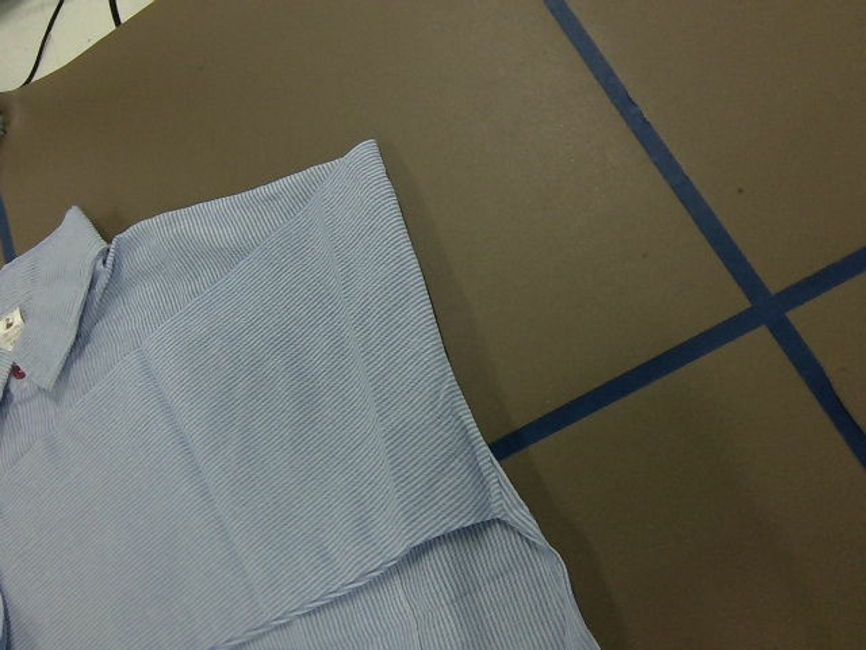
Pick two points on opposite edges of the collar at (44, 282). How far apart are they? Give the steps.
True size ≈ 10.6 cm
Edges: (17, 363), (69, 211)
Size in pixels = √((69 - 17)² + (363 - 211)²) = 161 px
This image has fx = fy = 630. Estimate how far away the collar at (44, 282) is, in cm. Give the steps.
Depth = focal length × true size / size in pixels = 630 × 10.6 / 161 = 41.5 cm
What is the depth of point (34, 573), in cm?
37.1
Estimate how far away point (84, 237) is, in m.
0.408
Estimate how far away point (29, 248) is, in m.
0.438
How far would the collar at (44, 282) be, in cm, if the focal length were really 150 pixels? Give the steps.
Depth = focal length × true size / size in pixels = 150 × 10.6 / 161 = 9.9 cm
